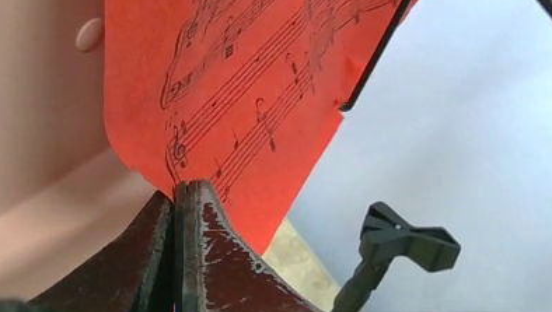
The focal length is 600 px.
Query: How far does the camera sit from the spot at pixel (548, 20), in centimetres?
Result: Roughly 54.4 centimetres.
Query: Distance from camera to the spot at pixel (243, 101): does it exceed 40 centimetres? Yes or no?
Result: No.
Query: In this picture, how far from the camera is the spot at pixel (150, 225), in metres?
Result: Roughly 0.118 metres from the viewpoint.
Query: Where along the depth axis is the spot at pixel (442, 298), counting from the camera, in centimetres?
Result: Looks like 69.6 centimetres.
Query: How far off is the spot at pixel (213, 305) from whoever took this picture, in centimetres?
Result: Somewhere near 8.4 centimetres.
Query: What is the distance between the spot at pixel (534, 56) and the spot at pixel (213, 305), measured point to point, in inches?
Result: It comes to 21.5 inches.
